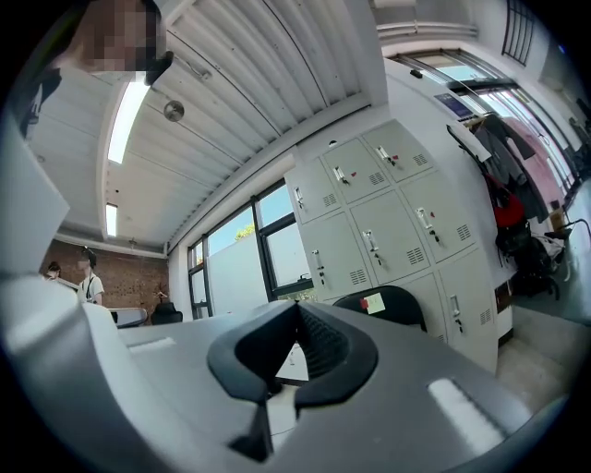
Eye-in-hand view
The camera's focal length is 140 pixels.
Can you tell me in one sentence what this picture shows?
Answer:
A wide fisheye view over a dark gripper shows a bright room with a bank of lockers, large windows, a ribbed white ceiling, clothes hanging on the right and people on the left.
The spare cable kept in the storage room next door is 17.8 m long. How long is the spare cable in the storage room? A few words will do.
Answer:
17.8 m long
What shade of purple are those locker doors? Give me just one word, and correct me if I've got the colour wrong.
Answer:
Grey
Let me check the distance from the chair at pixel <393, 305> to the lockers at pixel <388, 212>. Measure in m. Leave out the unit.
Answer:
0.43
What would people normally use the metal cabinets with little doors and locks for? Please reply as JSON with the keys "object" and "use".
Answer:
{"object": "lockers", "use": "storing personal belongings securely"}
